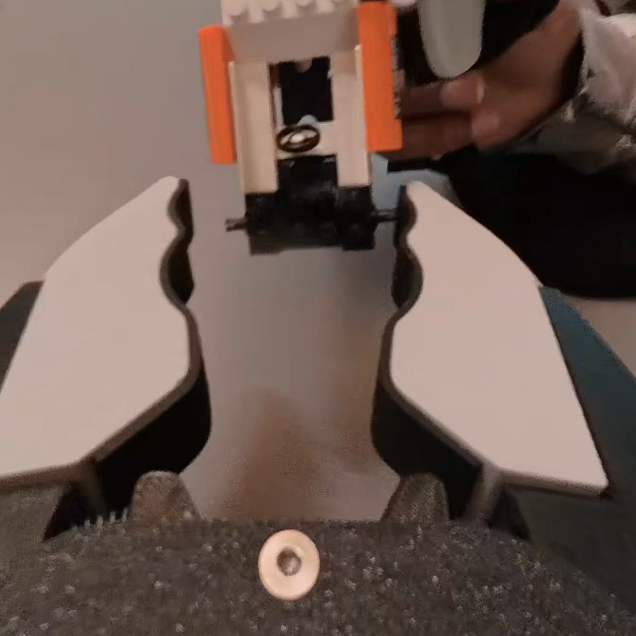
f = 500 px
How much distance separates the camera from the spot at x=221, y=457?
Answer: 18.6 cm
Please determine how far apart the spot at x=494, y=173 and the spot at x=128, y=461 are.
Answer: 26.3 cm
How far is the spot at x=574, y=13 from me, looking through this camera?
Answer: 20.2 cm
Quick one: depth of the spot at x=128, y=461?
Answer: 6.9 cm
